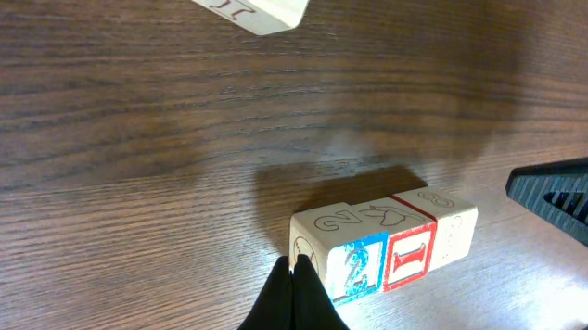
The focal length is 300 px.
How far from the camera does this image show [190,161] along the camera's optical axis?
0.108 metres

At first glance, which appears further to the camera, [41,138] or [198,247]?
[198,247]

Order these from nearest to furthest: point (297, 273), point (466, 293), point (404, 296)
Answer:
point (297, 273)
point (404, 296)
point (466, 293)

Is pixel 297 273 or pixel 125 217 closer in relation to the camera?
pixel 297 273

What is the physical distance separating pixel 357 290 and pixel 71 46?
12.9 centimetres

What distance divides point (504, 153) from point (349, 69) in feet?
0.475

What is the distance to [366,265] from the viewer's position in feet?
0.398

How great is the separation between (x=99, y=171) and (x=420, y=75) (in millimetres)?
143

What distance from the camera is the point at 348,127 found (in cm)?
13.6

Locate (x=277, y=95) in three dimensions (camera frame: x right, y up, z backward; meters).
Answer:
(-0.006, 0.027, -0.117)

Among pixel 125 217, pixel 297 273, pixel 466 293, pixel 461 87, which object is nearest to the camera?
pixel 297 273

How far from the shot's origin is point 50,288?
0.324 ft

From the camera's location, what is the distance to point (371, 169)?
150 mm

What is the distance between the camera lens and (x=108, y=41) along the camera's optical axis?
0.288 ft

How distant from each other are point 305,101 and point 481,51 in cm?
11.3

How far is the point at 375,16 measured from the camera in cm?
12.7

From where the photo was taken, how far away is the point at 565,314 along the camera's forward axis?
1.200ft

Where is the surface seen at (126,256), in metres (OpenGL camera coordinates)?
(-0.060, -0.033, -0.107)

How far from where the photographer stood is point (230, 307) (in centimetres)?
13.4

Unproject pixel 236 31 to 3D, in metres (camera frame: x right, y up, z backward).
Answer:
(-0.020, 0.046, -0.103)

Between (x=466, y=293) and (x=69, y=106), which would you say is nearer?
(x=69, y=106)

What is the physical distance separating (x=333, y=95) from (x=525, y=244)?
0.816 ft

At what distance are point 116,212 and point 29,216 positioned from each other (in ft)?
0.075
